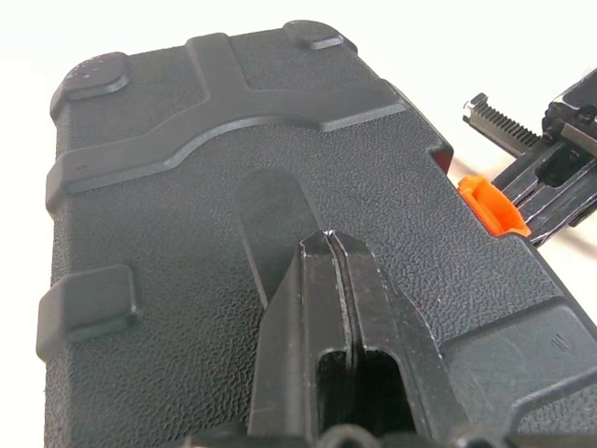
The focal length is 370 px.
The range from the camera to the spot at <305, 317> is 6.2 centimeters.
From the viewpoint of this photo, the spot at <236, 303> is 9.6 centimeters away.
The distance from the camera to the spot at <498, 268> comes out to 10.5 centimeters.
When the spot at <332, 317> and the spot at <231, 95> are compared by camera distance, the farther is the spot at <231, 95>.
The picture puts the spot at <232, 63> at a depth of 15.4 centimeters.
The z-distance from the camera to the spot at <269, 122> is 14.5 centimeters.
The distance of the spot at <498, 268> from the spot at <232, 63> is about 12.7 centimeters.
